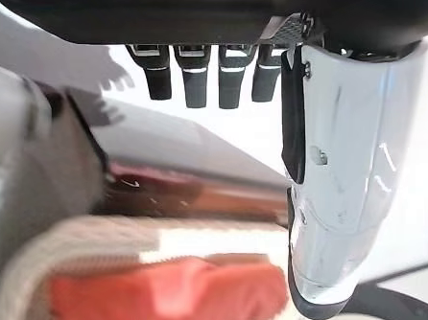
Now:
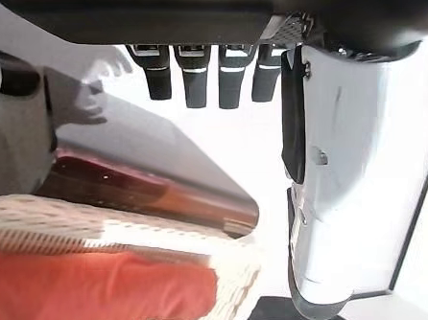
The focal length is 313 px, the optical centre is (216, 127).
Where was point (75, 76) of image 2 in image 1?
[98, 92]
